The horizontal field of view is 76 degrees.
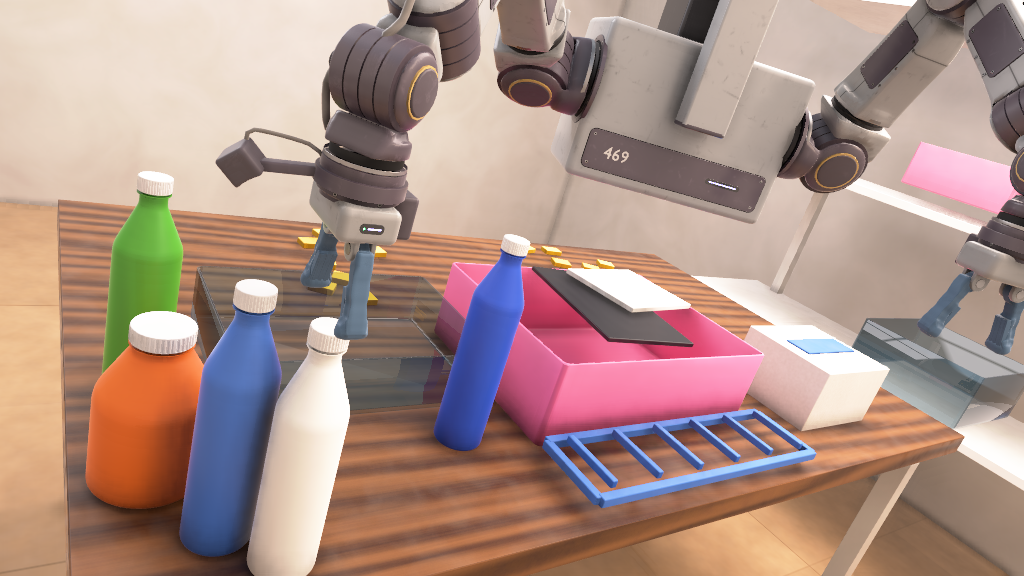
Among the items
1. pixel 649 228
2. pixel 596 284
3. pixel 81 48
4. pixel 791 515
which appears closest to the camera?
pixel 596 284

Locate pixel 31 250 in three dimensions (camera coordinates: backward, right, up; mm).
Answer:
(-2578, -1898, 148)

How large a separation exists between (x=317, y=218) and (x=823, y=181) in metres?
3.19

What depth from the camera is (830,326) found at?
254.4cm

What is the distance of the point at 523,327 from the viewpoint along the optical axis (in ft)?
3.21

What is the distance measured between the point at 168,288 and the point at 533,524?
19.88 inches

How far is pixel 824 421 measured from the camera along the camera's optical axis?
129.8cm

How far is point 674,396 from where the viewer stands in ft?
3.54

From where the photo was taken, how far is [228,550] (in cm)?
61.9

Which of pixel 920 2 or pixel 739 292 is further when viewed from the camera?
pixel 739 292

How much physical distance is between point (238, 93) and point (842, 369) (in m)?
2.99

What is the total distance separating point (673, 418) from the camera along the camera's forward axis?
1.11 m

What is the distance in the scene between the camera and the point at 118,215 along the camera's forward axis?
127.3 centimetres

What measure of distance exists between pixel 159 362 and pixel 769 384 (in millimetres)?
1111

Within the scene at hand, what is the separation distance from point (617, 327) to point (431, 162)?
10.014ft

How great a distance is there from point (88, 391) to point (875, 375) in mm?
1365

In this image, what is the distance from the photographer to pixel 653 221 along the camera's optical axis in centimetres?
391.3

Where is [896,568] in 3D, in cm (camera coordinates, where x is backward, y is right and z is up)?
(-227.5, 134.0, -97.8)

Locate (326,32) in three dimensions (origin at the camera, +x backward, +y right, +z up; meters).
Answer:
(-3.295, -0.936, 1.289)

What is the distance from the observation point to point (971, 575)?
2.37 m

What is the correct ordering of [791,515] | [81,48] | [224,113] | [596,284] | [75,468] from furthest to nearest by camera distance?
[224,113] > [81,48] > [791,515] > [596,284] > [75,468]

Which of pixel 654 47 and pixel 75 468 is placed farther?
pixel 654 47
